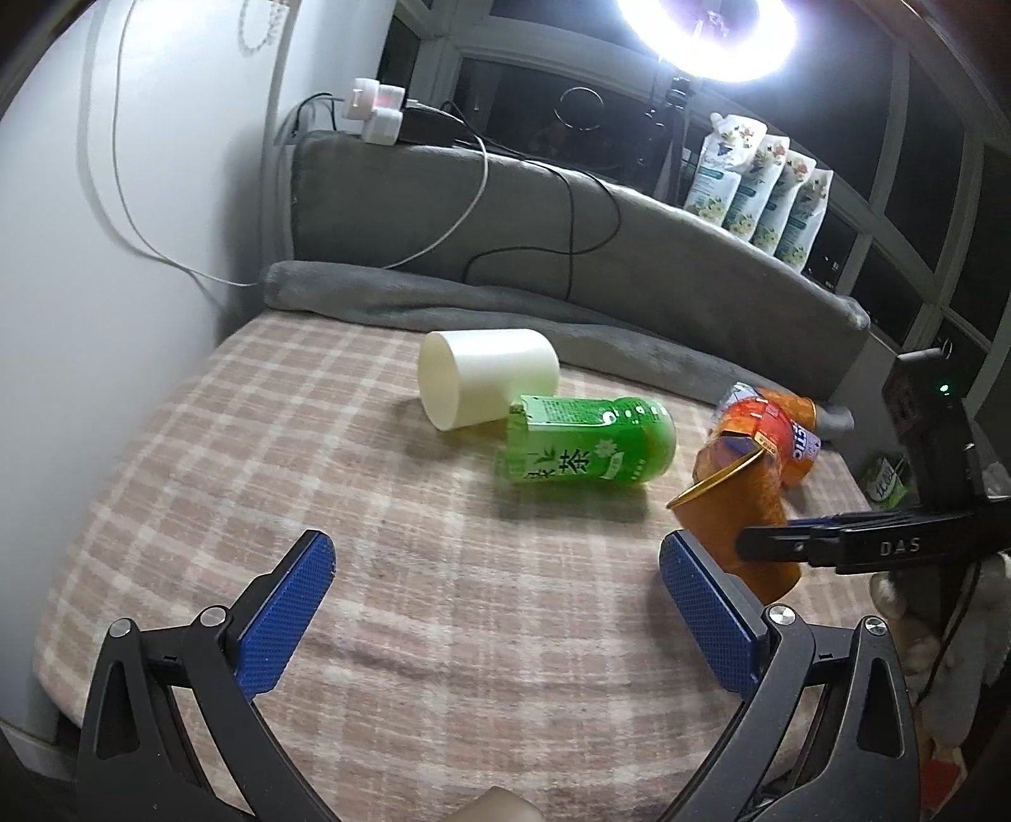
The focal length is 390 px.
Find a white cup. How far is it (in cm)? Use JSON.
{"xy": [486, 386], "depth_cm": 25.9}
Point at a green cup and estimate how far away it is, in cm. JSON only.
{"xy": [587, 449], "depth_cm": 24.2}
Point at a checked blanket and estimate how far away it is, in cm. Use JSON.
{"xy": [316, 481], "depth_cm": 22.3}
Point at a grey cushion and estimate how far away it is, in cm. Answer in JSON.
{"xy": [674, 284], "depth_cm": 38.7}
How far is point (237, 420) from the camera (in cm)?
24.3
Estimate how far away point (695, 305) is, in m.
0.397
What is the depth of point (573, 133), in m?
0.871
